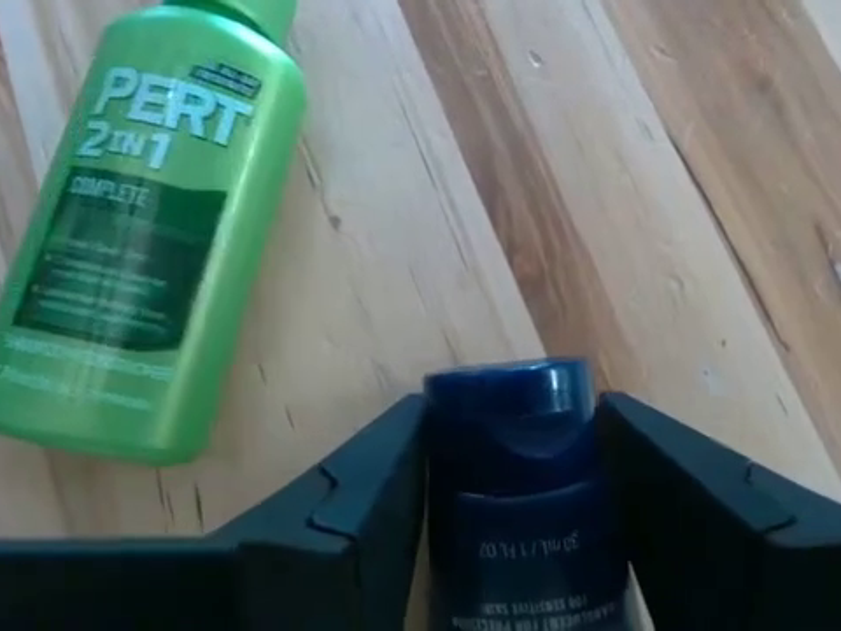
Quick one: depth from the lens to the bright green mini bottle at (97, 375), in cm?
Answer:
8.5
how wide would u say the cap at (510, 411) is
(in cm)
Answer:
2.6
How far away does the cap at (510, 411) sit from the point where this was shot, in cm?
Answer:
8.4
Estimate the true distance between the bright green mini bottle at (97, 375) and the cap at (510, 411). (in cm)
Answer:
6.2
